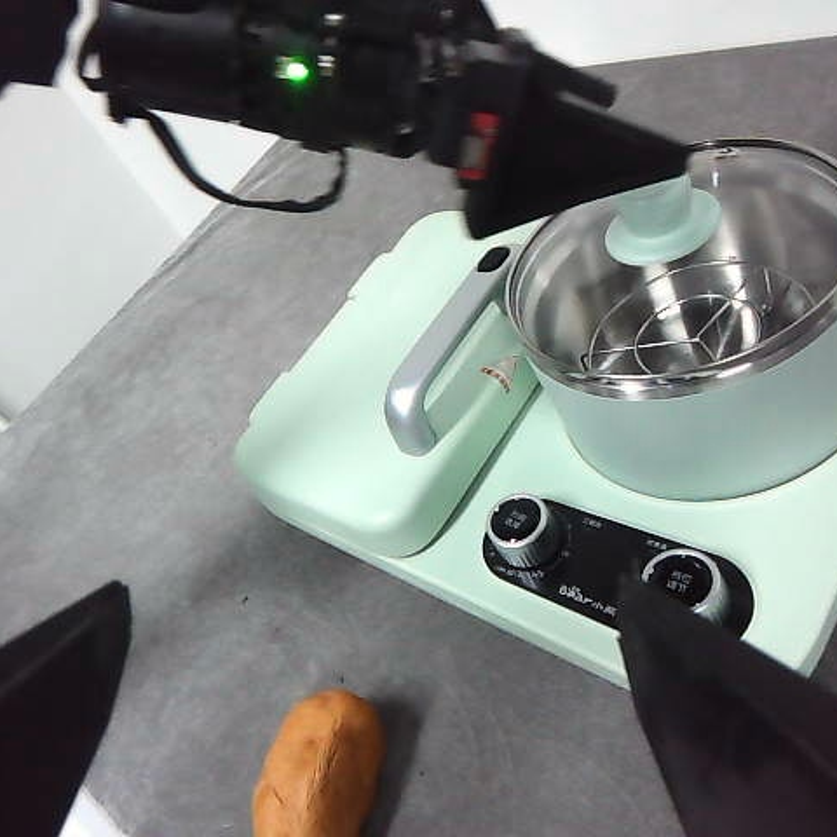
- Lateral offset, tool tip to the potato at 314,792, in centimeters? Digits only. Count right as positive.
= -2.9
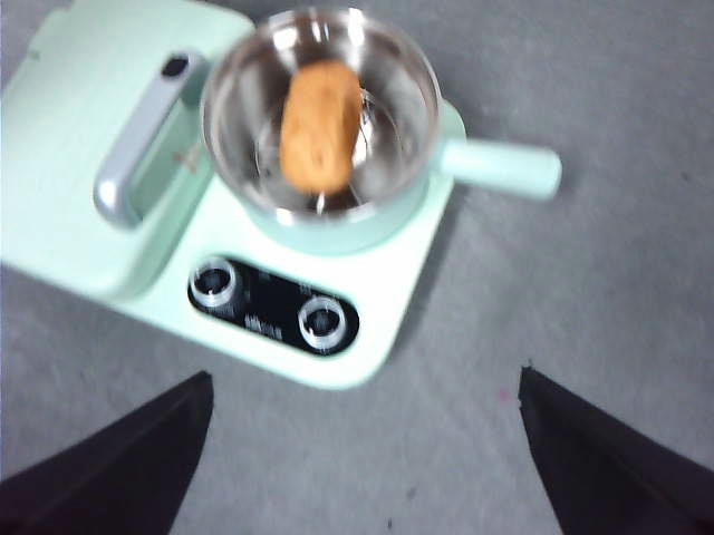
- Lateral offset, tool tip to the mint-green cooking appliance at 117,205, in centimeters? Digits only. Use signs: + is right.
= -16.6
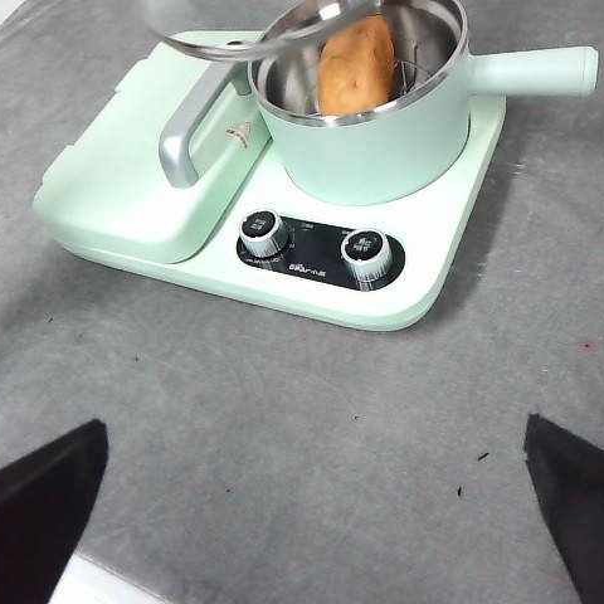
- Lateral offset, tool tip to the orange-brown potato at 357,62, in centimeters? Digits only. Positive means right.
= +2.9
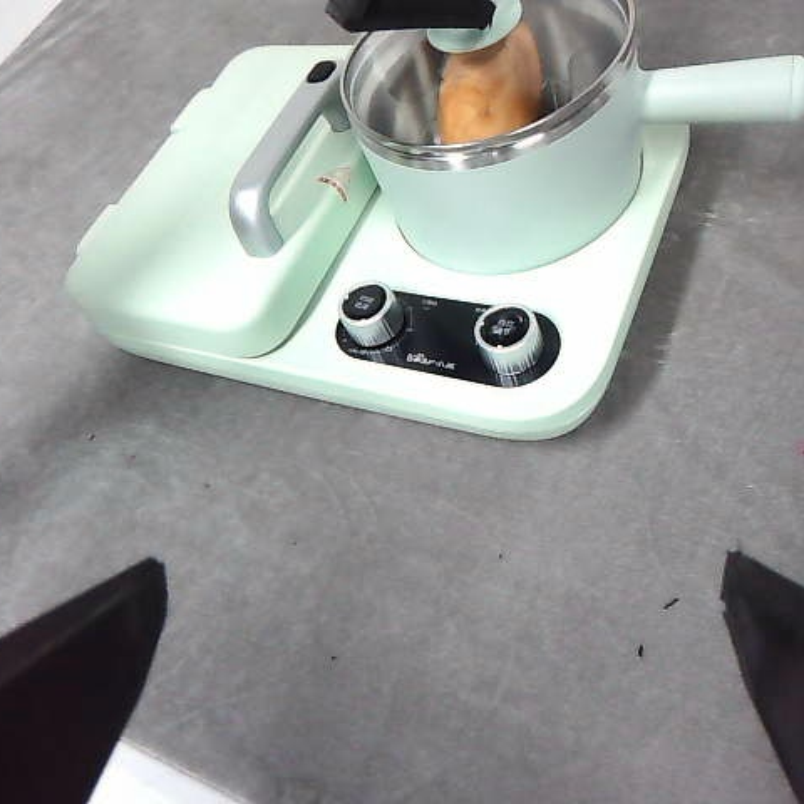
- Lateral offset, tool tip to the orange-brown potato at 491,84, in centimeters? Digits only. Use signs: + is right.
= +2.5
